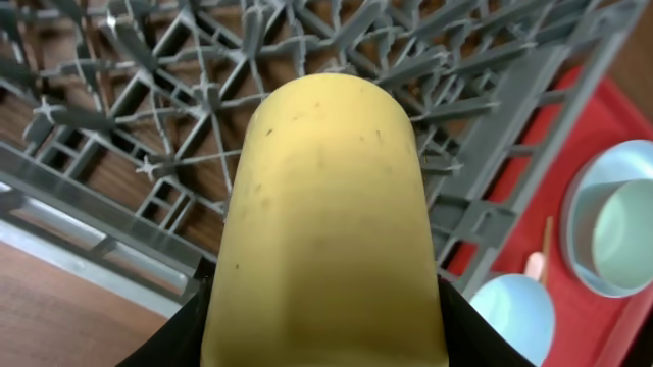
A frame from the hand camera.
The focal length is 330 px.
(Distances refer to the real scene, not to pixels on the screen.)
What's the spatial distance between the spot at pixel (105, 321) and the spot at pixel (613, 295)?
~20.6 inches
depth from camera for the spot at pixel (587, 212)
~14.0 inches
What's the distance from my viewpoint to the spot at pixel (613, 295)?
~15.1 inches
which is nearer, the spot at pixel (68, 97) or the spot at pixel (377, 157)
The spot at pixel (377, 157)
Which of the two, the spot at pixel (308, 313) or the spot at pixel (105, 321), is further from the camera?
The spot at pixel (105, 321)
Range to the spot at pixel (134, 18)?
~8.8 inches
